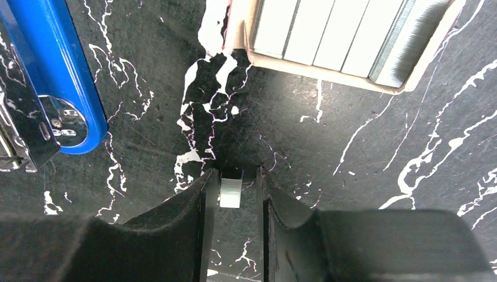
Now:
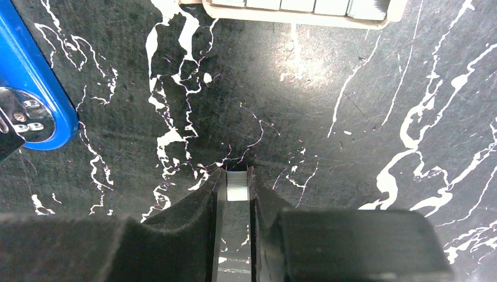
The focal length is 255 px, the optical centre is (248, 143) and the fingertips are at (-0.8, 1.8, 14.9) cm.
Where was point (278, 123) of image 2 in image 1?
[291, 157]
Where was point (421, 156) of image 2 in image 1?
[413, 201]
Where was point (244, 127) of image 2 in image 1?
[259, 157]
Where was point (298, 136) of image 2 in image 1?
[306, 171]
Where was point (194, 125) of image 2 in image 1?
[214, 149]
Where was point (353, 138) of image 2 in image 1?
[355, 178]
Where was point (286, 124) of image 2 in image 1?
[298, 159]
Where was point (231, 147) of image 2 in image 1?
[244, 172]
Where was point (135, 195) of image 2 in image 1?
[144, 203]
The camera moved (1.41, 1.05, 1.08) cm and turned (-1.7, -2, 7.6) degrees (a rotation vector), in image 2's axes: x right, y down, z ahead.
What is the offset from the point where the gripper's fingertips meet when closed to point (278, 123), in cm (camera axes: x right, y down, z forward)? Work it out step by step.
Match in image 1: (291, 157)
Lens distortion: small
With the camera's turn undone = (291, 157) rotated by (1.7, 2, -7.6) degrees = (301, 143)
Disparity in x = 301 − 278 = 23 px
Pixels from centre = 301 − 248 = 53 px
Depth = (focal length × move right − pixels from centre × move ahead) ÷ disparity = (255 × 1.41 − 53 × 1.08) ÷ 23 = (359.55 − 57.24) ÷ 23 = 302.31 ÷ 23 = 13.1 cm
Right of the camera = (x − centre x) × depth ÷ focal length = (278 − 248) × 13.1 ÷ 255 = 1.5 cm
Down from the camera = (y − centre y) × depth ÷ focal length = (123 − 143) × 13.1 ÷ 255 = -1.0 cm
Offset = (right, down, depth) − fingertips = (1.5, -1.0, 13.1) − (-0.8, 1.8, 14.9) = (2.3, -2.8, -1.8) cm
Is that point where the fingertips would close? no
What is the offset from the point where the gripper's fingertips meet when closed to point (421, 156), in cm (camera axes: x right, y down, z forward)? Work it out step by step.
Match in image 1: (413, 201)
Lens distortion: small
With the camera's turn undone = (413, 201) rotated by (1.7, 2, -7.6) degrees = (431, 171)
Disparity in y = 171 − 156 = 15 px
Pixels from centre = 171 − 143 = 28 px
Depth = (focal length × move down − pixels from centre × move ahead) ÷ disparity = (255 × 1.05 − 28 × 1.08) ÷ 15 = (267.75 − 30.24) ÷ 15 = 237.51 ÷ 15 = 15.8 cm
Right of the camera = (x − centre x) × depth ÷ focal length = (421 − 248) × 15.8 ÷ 255 = 10.7 cm
Down from the camera = (y − centre y) × depth ÷ focal length = (156 − 143) × 15.8 ÷ 255 = 0.8 cm
Offset = (right, down, depth) − fingertips = (10.7, 0.8, 15.8) − (-0.8, 1.8, 14.9) = (11.5, -1.0, 0.9) cm
Is that point where the fingertips would close? no
